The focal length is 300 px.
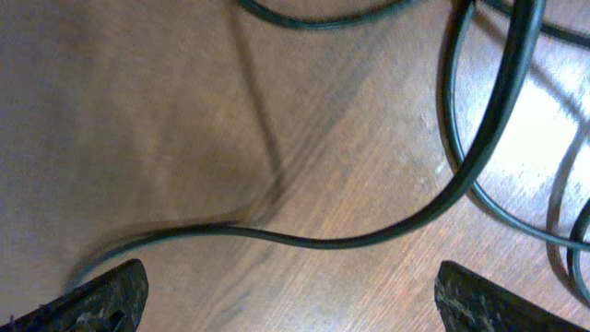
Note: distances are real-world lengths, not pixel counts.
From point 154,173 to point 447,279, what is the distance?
17.2 centimetres

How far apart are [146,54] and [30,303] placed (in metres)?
0.210

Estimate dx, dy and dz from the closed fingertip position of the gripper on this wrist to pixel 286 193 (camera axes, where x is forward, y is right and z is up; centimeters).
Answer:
(9.3, -0.4, 1.7)

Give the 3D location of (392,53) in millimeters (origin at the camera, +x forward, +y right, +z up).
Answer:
(163, 55, 61)

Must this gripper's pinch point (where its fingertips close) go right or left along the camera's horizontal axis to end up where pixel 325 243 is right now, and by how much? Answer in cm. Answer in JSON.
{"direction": "right", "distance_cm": 2.2}

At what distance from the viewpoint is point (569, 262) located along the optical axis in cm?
18.4

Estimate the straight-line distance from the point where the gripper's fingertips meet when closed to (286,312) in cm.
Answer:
13.4

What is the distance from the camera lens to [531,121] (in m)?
0.166

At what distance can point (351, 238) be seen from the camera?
0.622 ft

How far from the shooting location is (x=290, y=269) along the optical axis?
0.201m

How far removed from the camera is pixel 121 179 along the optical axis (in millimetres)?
194

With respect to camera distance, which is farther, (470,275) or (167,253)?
(167,253)

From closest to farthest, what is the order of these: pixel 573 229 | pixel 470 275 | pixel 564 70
pixel 470 275, pixel 564 70, pixel 573 229

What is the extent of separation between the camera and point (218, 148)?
0.184 metres

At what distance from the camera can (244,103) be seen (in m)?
0.176

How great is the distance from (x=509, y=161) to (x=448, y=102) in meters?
0.052

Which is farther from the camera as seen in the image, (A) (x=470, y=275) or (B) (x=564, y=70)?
(B) (x=564, y=70)

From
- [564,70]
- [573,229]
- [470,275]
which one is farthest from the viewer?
[573,229]

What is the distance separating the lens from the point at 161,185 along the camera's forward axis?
0.633 ft

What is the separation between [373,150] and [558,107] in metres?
0.102

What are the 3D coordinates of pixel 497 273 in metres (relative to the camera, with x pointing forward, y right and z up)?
(0.191, 0.132, -0.070)

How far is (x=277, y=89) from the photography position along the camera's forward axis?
17.3 centimetres

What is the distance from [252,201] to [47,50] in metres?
0.152

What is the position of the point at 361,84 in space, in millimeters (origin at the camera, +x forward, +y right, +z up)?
(168, 39, 45)

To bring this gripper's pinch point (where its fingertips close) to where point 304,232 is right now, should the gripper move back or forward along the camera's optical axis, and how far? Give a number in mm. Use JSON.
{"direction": "forward", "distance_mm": 99}

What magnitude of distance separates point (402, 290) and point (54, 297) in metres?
0.253

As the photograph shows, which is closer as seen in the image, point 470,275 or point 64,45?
point 470,275
